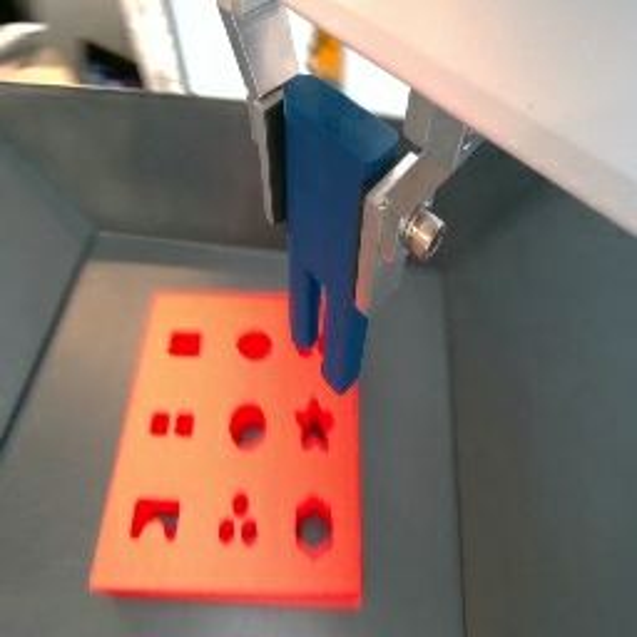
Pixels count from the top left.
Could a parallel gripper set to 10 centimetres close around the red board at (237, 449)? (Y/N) N
